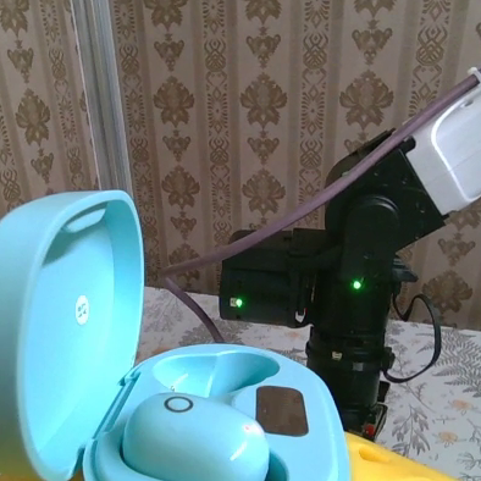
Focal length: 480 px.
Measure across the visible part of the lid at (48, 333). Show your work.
True size ≈ 4.4 cm
Edge pixels: (32, 477), (64, 194)
Apparent size = √((64 - 32)² + (477 - 194)²) = 285 px
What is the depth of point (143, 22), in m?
0.686
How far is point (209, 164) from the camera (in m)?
0.750
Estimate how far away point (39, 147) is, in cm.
65.9
